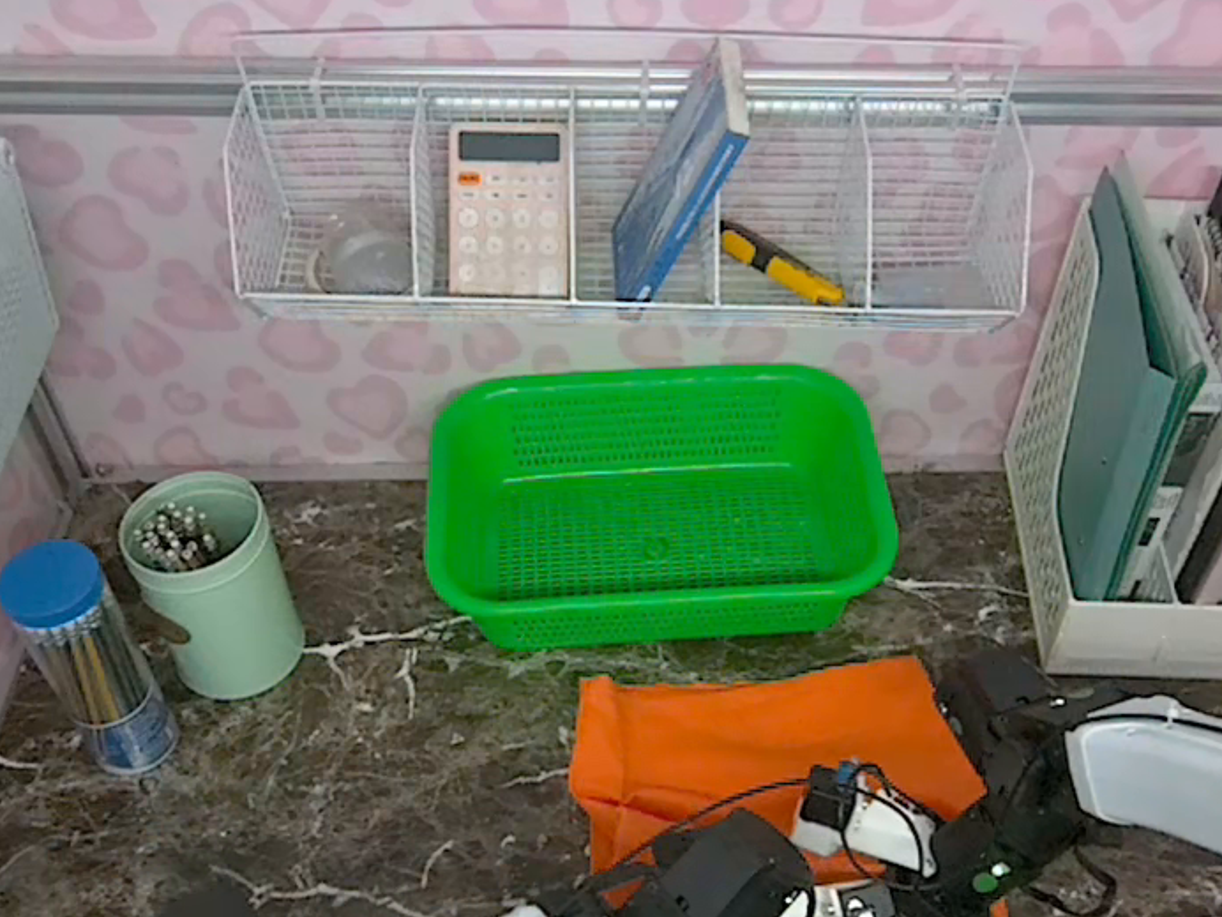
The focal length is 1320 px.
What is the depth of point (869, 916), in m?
0.758
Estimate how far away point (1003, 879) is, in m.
0.822
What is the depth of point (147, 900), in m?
0.964
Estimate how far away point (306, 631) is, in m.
1.117
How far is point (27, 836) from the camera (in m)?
1.001
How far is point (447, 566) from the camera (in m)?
1.044
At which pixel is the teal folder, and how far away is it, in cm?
(1136, 401), 88.2 cm
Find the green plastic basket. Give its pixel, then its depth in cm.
(592, 506), 120.8 cm
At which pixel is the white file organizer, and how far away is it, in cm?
(1175, 435), 88.3 cm
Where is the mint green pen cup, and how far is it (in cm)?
(203, 538), 95.6 cm
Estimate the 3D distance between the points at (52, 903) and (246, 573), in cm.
27.8
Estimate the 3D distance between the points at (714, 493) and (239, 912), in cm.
77.5
